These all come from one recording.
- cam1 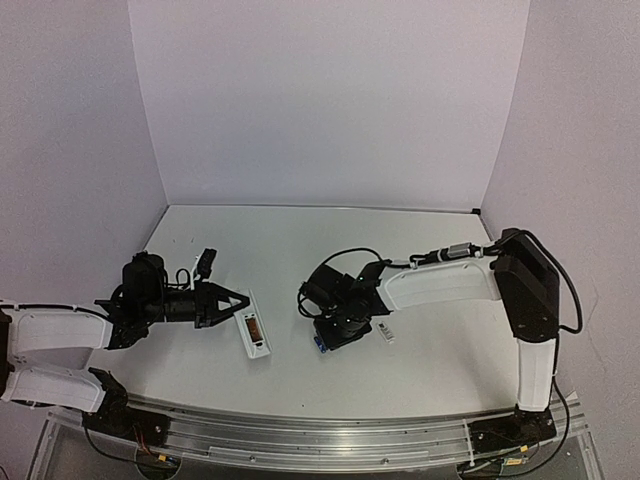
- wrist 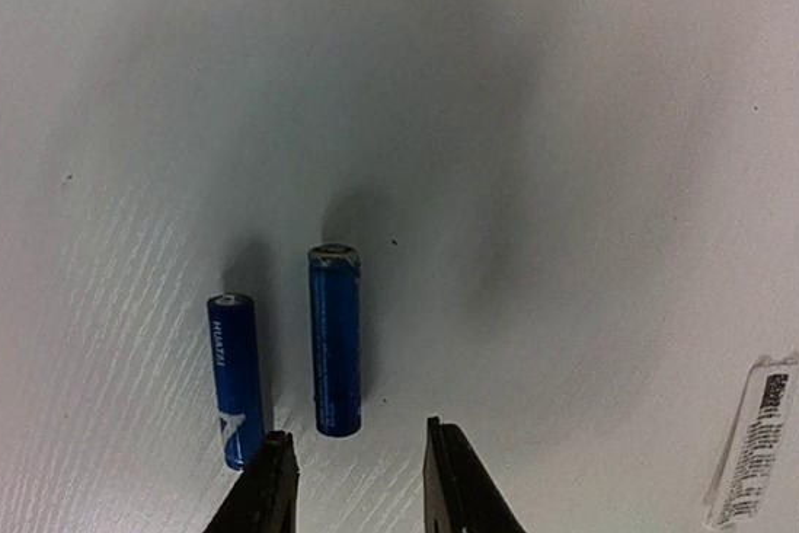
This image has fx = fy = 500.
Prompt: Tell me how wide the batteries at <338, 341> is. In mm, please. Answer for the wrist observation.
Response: For the batteries at <338, 341>, the width is 10 mm.

